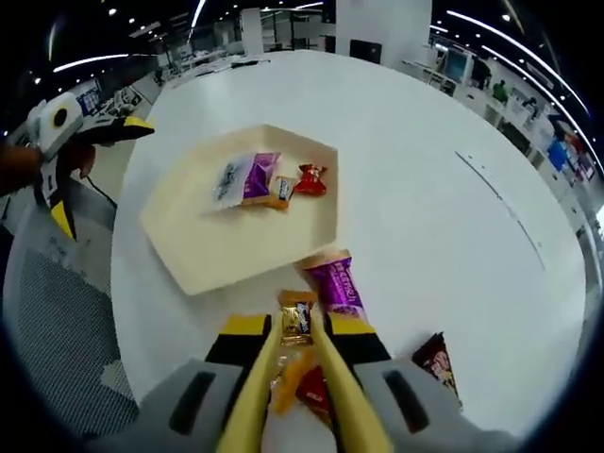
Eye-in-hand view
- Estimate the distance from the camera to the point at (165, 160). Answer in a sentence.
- Looking through the camera, the point at (165, 160) is about 27.2 centimetres away.
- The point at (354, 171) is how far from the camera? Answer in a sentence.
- The distance between the lens and the point at (354, 171) is 23.0 centimetres.
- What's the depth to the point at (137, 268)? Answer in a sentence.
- The z-distance from the camera to the point at (137, 268) is 16.5 centimetres.
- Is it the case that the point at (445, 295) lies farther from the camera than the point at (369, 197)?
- no
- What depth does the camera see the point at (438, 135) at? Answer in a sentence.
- Measured from the camera, the point at (438, 135) is 30.2 centimetres away.
